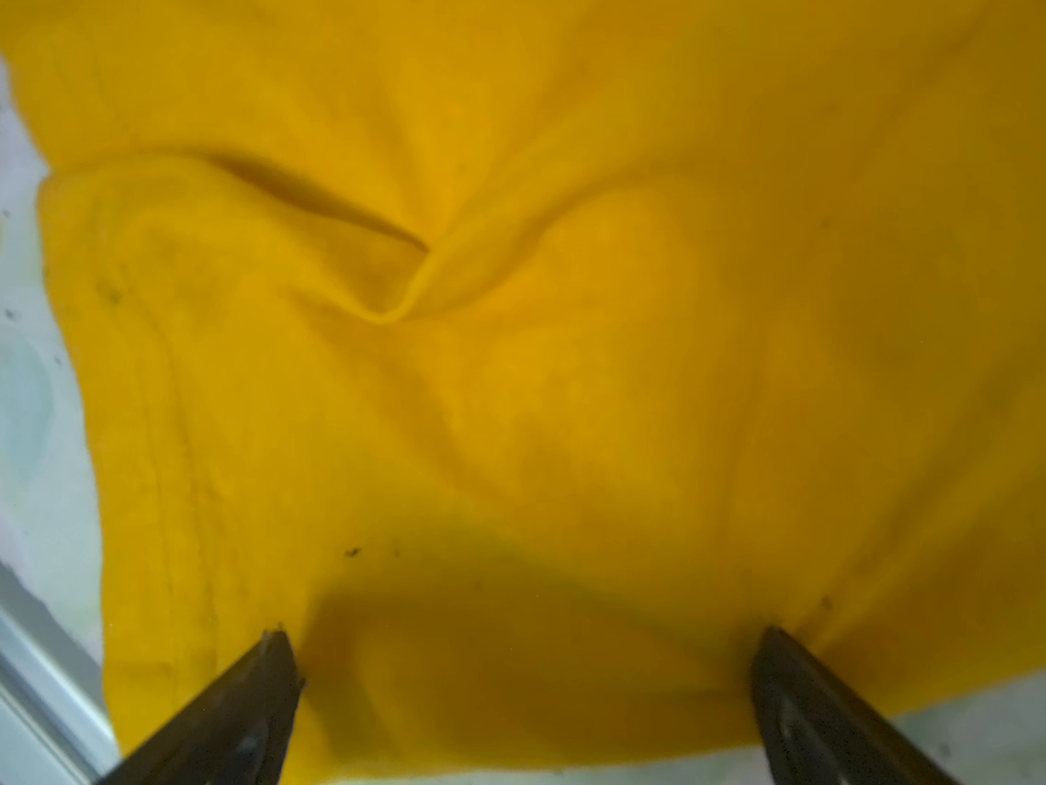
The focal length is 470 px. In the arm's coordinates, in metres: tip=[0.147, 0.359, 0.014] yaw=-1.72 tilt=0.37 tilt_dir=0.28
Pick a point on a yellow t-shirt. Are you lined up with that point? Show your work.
Yellow t-shirt: pixel (629, 299)
Spot straight below the gripper: (520, 644)
Error right in the picture ≈ 0.020 m
Error up in the picture ≈ 0.066 m
Picture right, in the arm's axes = (cos(yaw), sin(yaw)) = (cos(-1.72), sin(-1.72)) = (-0.149, -0.989)
Picture up, in the arm's axes = (-sin(yaw), cos(yaw)) = (0.989, -0.149)
Move = error right * picture right + error up * picture up = 0.020 * (-0.149, -0.989) + 0.066 * (0.989, -0.149) = (0.062, -0.030) m
New position = tip + move = (0.147, 0.359) + (0.062, -0.030) = (0.209, 0.329) m
Distance to move = sqrt(0.062^2 + (-0.030)^2) = 0.069 m
Lined up (within 0.02 m)? 0.069 >= 0.02, so no
